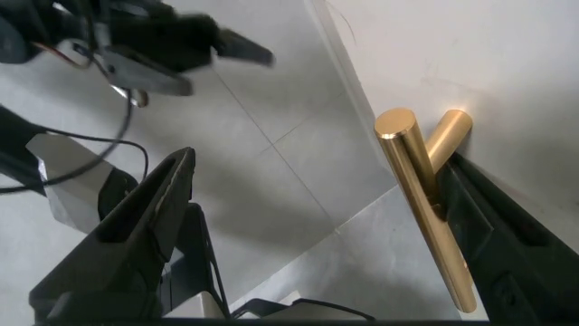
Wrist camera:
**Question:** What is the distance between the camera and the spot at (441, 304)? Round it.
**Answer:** 65 centimetres

